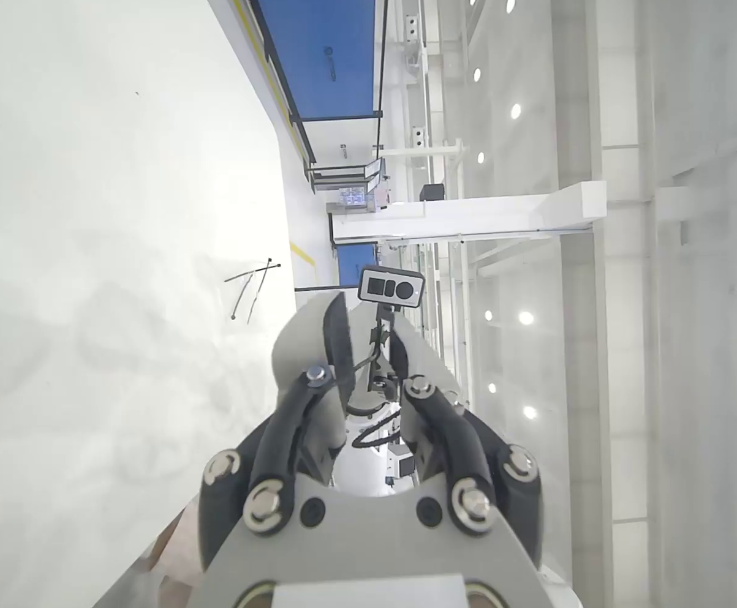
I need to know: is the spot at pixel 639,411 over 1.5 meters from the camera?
Yes
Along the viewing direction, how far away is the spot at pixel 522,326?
Approximately 3.34 meters
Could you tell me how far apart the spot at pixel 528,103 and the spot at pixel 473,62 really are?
Approximately 1.33 meters
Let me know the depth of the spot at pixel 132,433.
Approximately 0.21 meters
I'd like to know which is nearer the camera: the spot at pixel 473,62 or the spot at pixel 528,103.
The spot at pixel 528,103
